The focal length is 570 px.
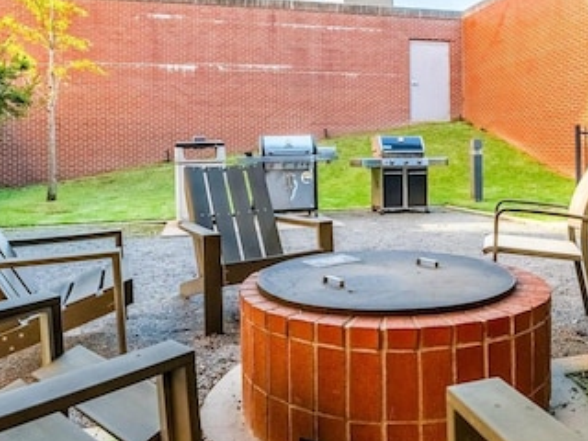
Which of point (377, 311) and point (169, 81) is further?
point (169, 81)

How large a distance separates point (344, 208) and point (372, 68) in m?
6.58

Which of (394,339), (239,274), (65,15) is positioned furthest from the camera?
(65,15)

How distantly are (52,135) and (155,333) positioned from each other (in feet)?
27.4

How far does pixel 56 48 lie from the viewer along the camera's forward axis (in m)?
11.5

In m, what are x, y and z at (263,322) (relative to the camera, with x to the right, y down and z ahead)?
(-0.10, 0.34, 1.99)

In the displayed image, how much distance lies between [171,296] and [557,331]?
100 inches

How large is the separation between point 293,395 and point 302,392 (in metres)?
0.04

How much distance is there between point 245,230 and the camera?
146 inches

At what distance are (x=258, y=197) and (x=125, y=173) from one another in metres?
9.65

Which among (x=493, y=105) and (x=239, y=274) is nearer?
(x=239, y=274)

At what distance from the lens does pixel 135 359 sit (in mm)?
1257

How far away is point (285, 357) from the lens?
193 cm

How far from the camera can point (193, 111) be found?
44.2 feet

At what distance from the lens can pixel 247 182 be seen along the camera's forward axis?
153 inches

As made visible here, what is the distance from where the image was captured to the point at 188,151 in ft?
42.9

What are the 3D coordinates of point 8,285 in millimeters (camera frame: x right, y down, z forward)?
(-1366, 298, 2903)

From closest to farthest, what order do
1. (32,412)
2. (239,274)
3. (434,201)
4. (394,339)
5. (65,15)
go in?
(32,412) < (394,339) < (239,274) < (434,201) < (65,15)

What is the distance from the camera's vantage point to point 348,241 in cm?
606

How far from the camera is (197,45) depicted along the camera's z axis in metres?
13.3

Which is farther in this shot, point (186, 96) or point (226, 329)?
point (186, 96)

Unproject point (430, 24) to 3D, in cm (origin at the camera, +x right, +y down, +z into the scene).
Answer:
(371, -529, 1466)

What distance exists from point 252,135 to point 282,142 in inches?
226
